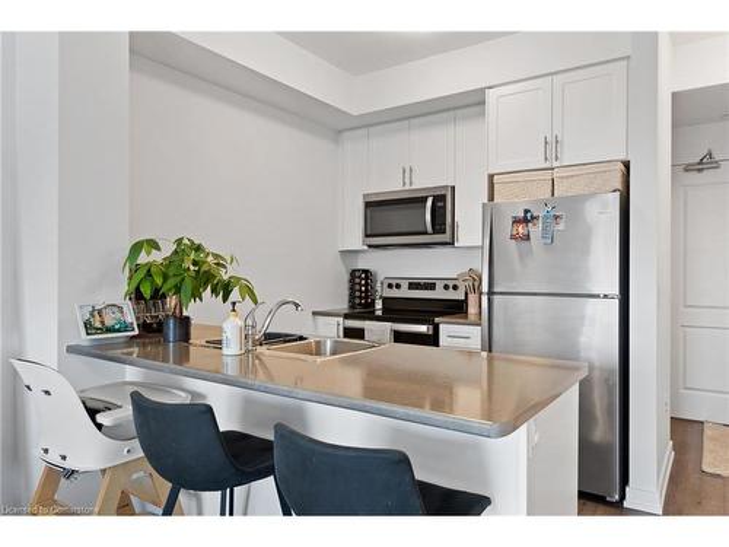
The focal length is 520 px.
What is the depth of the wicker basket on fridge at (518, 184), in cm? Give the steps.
Opposite edges: (490, 187), (554, 182)
Actual size ≈ 37.2 cm
Size in the image = √((554 − 490)² + (187 − 182)²) = 64 px
Depth = focal length × actual size ÷ size in the image = 520 × 37.2 ÷ 64 = 302.2 cm
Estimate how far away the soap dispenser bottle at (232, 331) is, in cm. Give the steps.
Opposite edges: (232, 300), (232, 355)
Actual size ≈ 21.0 cm
Size in the image = 355 − 300 = 55 px
Depth = focal length × actual size ÷ size in the image = 520 × 21.0 ÷ 55 = 198.5 cm
